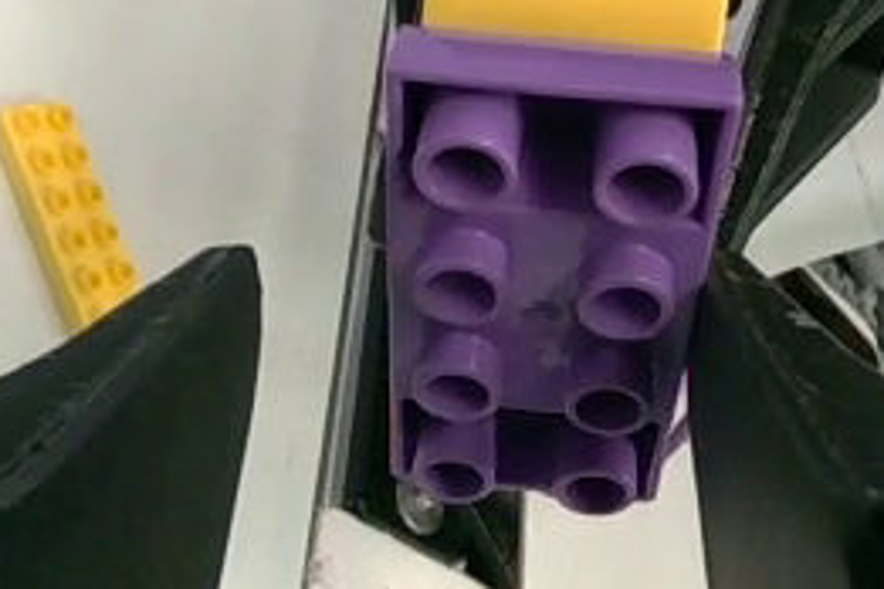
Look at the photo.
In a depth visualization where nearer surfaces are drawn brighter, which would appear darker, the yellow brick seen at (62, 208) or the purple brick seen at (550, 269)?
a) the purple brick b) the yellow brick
b)
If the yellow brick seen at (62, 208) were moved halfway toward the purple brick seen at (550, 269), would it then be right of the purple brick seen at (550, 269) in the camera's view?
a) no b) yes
a)
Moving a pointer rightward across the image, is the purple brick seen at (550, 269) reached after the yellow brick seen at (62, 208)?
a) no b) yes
b)
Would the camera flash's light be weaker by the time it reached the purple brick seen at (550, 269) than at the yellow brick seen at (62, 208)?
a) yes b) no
b)
